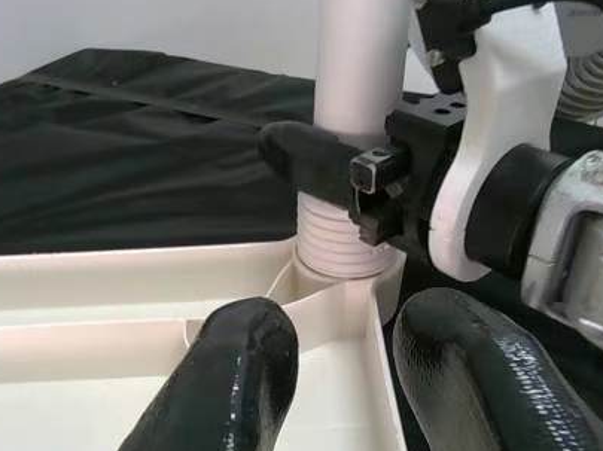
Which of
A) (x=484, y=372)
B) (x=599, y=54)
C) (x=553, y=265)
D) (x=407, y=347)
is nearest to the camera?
(x=484, y=372)

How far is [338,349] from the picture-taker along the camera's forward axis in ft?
0.84

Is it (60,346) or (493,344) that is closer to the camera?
(493,344)

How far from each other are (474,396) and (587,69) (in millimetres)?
445

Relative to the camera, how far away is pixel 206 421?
6.2 cm

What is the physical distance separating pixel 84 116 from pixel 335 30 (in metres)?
0.34

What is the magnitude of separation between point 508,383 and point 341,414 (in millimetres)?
167

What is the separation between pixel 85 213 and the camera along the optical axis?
37.2 cm

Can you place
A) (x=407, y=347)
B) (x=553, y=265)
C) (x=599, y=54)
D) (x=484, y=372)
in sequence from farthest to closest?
1. (x=599, y=54)
2. (x=553, y=265)
3. (x=407, y=347)
4. (x=484, y=372)

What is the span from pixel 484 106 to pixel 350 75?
0.193 ft

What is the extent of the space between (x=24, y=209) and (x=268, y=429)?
0.36 metres

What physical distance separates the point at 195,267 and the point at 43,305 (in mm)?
75

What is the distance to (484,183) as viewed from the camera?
20.0 cm

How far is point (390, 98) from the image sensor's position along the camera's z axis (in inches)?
9.28

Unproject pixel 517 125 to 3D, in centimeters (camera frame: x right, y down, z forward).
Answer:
(7.1, -3.3, 19.8)

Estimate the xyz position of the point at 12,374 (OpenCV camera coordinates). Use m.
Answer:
(-0.119, 0.061, 0.234)

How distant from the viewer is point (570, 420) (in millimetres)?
62

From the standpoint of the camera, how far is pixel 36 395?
230 mm

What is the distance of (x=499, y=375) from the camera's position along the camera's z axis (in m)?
0.07

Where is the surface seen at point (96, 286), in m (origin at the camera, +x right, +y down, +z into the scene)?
(-0.098, 0.029, 0.277)

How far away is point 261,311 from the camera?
0.09 meters

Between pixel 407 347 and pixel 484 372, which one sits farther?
pixel 407 347

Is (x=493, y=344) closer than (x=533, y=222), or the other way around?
(x=493, y=344)
